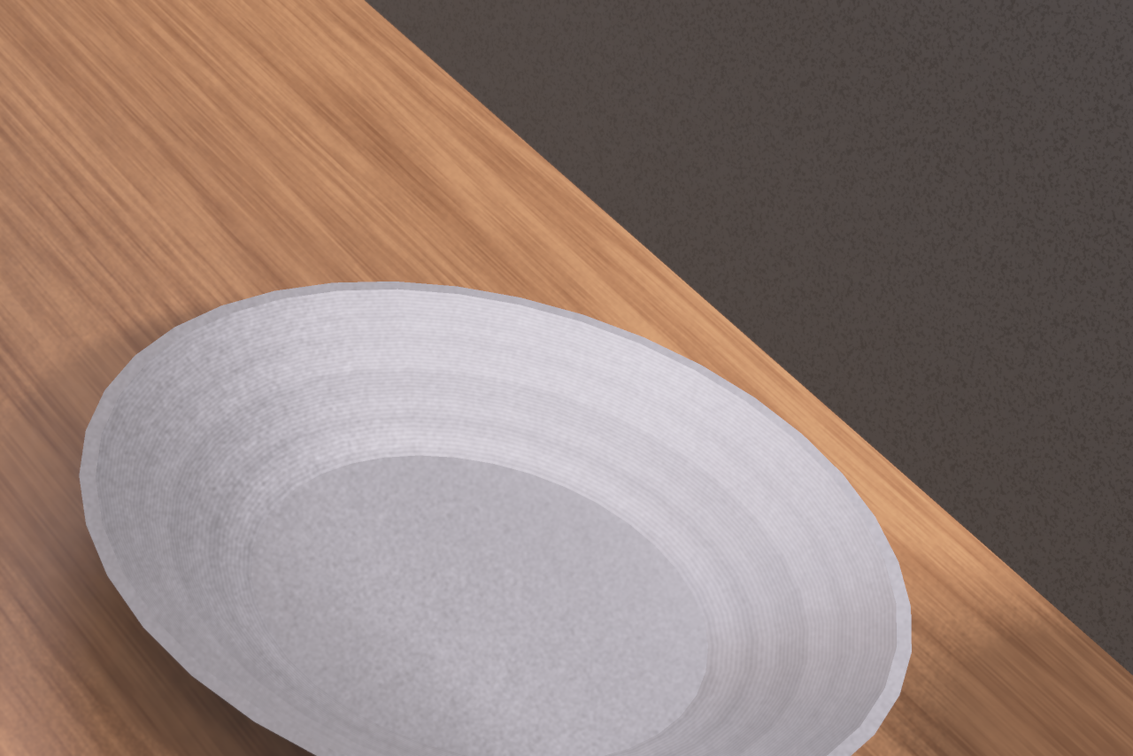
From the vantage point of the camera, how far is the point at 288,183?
0.628 meters

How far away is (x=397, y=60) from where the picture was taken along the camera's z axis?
69.5 cm

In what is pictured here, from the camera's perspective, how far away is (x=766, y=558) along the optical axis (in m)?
0.530

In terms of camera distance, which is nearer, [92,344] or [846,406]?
[92,344]

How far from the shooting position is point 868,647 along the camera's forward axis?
49.9 centimetres

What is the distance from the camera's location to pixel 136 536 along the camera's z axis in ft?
1.556

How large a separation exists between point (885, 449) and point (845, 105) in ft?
0.423

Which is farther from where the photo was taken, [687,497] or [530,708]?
[687,497]

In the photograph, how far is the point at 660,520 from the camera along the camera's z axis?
21.30 inches

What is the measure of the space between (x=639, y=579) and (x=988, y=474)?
0.429 meters

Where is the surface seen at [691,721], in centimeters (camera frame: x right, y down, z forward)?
(2.4, 6.5, 49.2)

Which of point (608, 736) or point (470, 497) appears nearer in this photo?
point (608, 736)

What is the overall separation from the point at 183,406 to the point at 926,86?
470 millimetres

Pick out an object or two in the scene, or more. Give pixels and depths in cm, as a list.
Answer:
- plate (488, 535): 52.6 cm

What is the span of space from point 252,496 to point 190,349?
0.033m

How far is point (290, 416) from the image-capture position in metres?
0.532

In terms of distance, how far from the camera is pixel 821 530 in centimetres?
53.0

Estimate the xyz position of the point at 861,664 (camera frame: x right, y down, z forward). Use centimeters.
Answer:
(5.6, 5.5, 49.4)
